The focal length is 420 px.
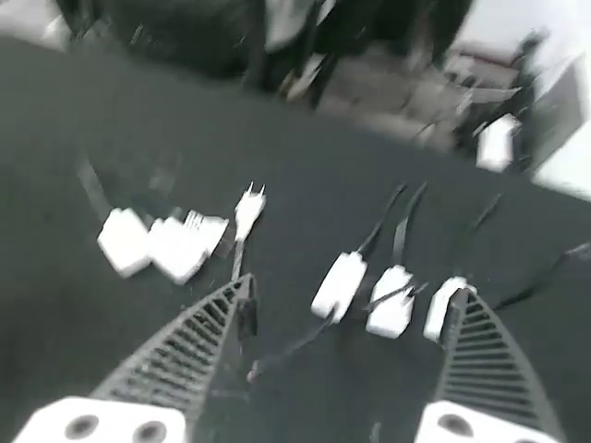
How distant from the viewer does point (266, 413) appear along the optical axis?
1.119 feet

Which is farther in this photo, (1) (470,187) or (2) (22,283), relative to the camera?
(1) (470,187)

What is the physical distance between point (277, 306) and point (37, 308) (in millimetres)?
208

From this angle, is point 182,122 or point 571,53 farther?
point 571,53

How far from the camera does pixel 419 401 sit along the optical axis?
0.353 metres

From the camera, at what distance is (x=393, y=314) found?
38.4cm

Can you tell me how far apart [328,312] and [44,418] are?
0.322 m

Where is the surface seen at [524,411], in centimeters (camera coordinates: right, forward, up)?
(4.4, 7.9, -3.7)

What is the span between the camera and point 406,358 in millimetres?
369

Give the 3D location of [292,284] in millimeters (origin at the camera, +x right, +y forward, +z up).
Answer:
(2, 392, -65)

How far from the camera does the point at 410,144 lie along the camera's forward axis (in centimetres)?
47.8

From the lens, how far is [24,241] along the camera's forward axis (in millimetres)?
392

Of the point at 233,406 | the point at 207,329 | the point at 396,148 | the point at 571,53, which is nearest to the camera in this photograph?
the point at 207,329

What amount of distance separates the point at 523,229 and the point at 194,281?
336mm

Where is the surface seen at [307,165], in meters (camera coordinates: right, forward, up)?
(0.019, 0.455, 0.055)

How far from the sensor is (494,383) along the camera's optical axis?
0.085 meters

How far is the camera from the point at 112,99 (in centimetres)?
47.7

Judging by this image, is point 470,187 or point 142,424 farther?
point 470,187

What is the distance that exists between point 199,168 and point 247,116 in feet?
0.288

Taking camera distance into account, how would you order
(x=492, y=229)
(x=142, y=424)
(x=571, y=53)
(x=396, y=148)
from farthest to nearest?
(x=571, y=53) → (x=396, y=148) → (x=492, y=229) → (x=142, y=424)

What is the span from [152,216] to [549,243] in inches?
15.82

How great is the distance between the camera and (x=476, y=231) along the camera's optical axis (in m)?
0.431

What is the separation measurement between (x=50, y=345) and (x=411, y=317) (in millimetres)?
314
